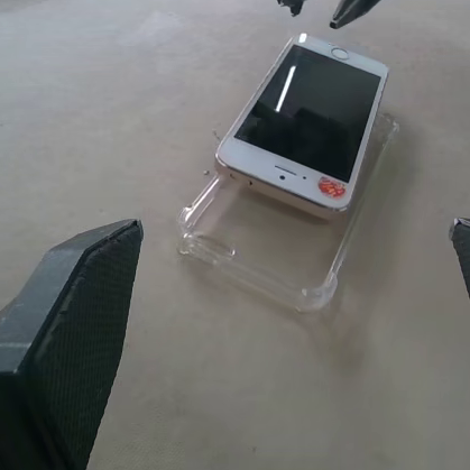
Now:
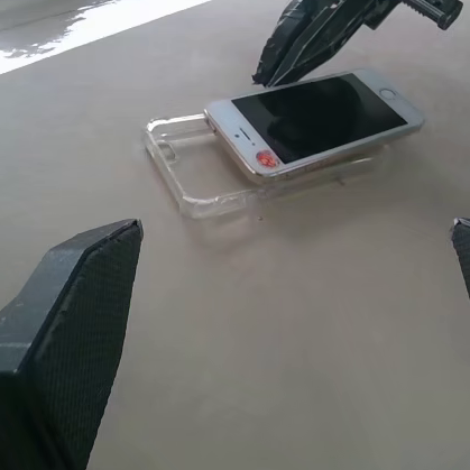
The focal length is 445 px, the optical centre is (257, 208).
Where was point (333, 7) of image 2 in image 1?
moved
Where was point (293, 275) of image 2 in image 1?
[233, 228]
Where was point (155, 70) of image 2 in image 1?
[107, 28]
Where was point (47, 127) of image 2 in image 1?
out of view
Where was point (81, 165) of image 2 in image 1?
[16, 121]
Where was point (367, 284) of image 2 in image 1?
[314, 238]
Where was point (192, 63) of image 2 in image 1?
[147, 22]
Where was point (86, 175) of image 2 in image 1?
[21, 130]
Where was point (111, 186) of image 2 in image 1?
[46, 141]
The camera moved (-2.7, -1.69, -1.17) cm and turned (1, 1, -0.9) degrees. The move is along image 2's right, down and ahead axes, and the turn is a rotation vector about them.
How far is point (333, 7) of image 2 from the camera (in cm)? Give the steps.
In image 1: it moved, so can't triangulate
Estimated depth ≈ 23.8 cm
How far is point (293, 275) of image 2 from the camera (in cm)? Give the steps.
In image 1: (233, 228)
Lens distortion: small
With the camera's turn undone = (233, 228) rotated by (-1, -1, 0.9) degrees = (225, 235)
Shift in x = 225 - 293 = -68 px
Pixels from centre = 225 - 257 = -32 px
Depth = (focal length · move right - pixels from centre · move ahead) / shift = (445 · (-2.7) - (-32) · (-1.17)) / (-68) = (-1201.5 - 37.44) / (-68) = -1238.94 / (-68) = 18.2 cm
